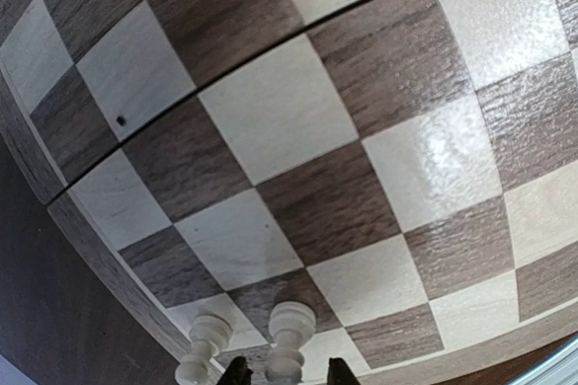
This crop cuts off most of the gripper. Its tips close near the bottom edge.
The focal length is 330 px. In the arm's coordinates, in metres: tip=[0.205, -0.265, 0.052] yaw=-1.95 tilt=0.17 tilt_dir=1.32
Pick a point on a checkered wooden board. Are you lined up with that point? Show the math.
Checkered wooden board: at (273, 130)
Where the gripper would land: (289, 372)
Error right in the picture ≈ -0.007 m
Error up in the picture ≈ 0.068 m
Picture right, in the arm's axes = (cos(yaw), sin(yaw)) = (cos(-1.95), sin(-1.95)) = (-0.370, -0.929)
Picture up, in the arm's axes = (-sin(yaw), cos(yaw)) = (0.929, -0.370)
Move = error right * picture right + error up * picture up = -0.007 * (-0.370, -0.929) + 0.068 * (0.929, -0.370) = (0.066, -0.019) m
New position = tip + move = (0.205, -0.265) + (0.066, -0.019) = (0.271, -0.284) m
Length of the move = sqrt(0.066^2 + (-0.019)^2) = 0.069 m
Lined up (within 0.02 m)? 0.069 >= 0.02, so no
